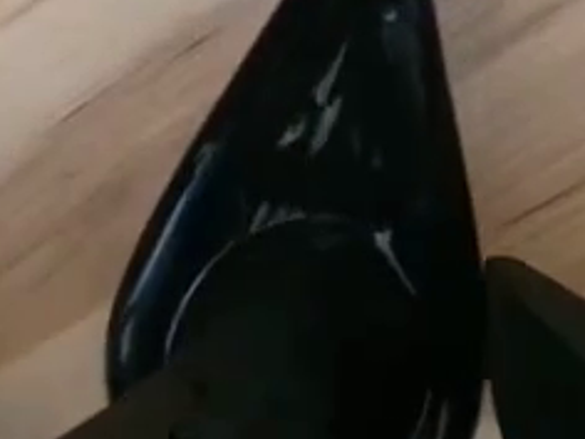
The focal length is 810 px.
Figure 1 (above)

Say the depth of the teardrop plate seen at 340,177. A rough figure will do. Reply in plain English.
Relative to the camera, the teardrop plate seen at 340,177 sits at a depth of 10 centimeters.
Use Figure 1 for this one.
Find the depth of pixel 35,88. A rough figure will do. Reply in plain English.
The distance between the camera and pixel 35,88 comes out to 13 centimeters.
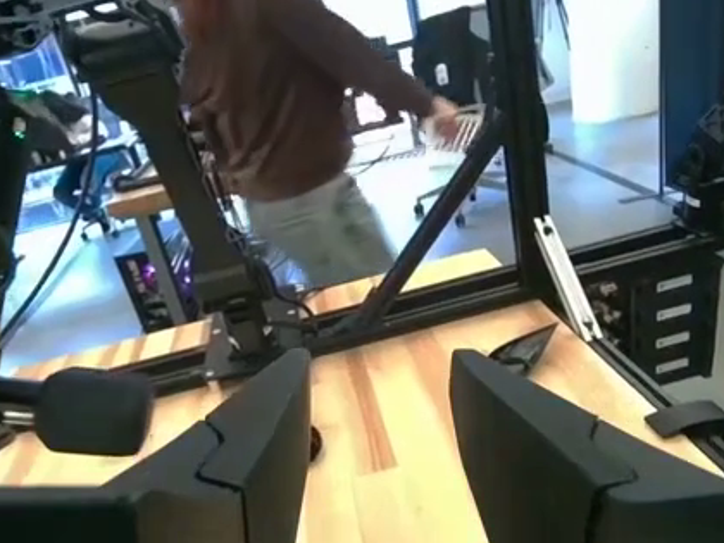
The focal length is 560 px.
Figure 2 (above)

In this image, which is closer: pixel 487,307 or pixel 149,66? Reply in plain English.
In this photo, of pixel 487,307 and pixel 149,66, the one closer to the camera is pixel 149,66.
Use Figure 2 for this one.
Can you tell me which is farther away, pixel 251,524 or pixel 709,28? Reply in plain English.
Of pixel 251,524 and pixel 709,28, the one farther from the camera is pixel 709,28.
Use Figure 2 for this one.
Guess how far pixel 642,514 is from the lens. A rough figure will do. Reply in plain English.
Pixel 642,514 is at a depth of 5 centimeters.
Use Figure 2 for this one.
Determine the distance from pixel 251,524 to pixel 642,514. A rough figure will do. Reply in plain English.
The distance from pixel 251,524 to pixel 642,514 is 4 centimeters.
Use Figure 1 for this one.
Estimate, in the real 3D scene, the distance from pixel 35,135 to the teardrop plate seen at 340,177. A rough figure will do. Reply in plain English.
Taking depth into account, pixel 35,135 and the teardrop plate seen at 340,177 are 5 centimeters apart.
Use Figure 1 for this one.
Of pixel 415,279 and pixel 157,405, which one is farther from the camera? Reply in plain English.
Ranking pixel 157,405 and pixel 415,279 by depth, the farther comes out as pixel 415,279.
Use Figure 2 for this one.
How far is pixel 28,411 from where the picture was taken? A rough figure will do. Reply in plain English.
The camera sees pixel 28,411 at a depth of 20 centimeters.
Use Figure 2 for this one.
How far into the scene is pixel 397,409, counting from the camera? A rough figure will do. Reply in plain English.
The range from the camera to pixel 397,409 is 57 centimeters.
